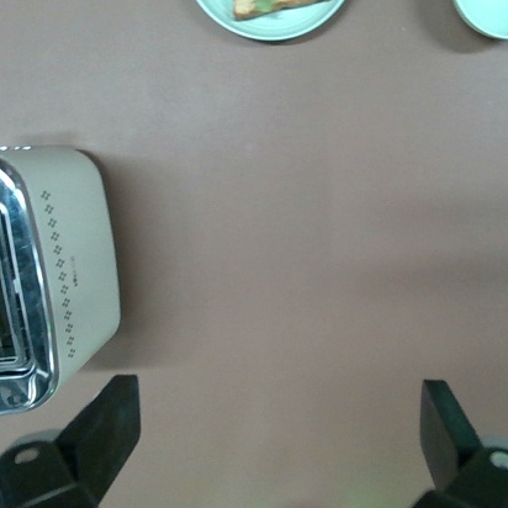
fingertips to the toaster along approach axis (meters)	0.261
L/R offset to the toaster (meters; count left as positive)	0.264
